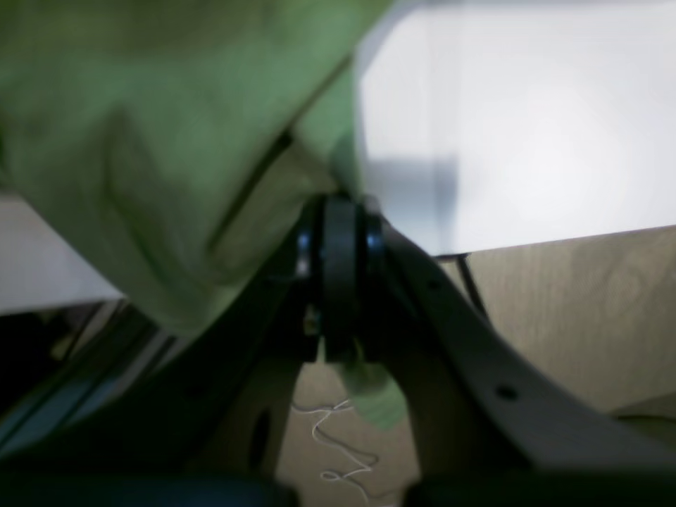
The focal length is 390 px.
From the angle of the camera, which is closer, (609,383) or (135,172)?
(135,172)

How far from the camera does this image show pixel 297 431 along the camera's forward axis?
125.3 cm

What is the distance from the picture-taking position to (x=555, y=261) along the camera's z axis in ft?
2.899

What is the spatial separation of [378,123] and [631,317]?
43.26 inches

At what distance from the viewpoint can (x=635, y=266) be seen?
872mm

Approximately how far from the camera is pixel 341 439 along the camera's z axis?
4.104ft

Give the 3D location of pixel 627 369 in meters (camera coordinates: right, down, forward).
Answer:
(0.779, 0.311, 1.007)

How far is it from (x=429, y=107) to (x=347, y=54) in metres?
0.032

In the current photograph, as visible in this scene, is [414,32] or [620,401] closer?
[414,32]

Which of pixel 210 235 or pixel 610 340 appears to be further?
pixel 610 340

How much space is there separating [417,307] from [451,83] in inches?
3.20

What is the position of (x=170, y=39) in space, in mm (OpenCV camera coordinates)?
(-46, -59, 108)

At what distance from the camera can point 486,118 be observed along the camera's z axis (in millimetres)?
124

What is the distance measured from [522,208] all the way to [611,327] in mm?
1047

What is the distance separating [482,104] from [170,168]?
100 millimetres

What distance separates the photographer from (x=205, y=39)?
0.352 feet

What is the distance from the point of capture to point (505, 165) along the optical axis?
0.131 meters

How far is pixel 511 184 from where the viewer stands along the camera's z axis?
13.3 centimetres

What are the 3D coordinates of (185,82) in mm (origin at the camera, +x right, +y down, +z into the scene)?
(-43, -49, 111)

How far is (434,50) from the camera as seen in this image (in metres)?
0.116

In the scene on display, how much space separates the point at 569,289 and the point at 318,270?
100.0cm
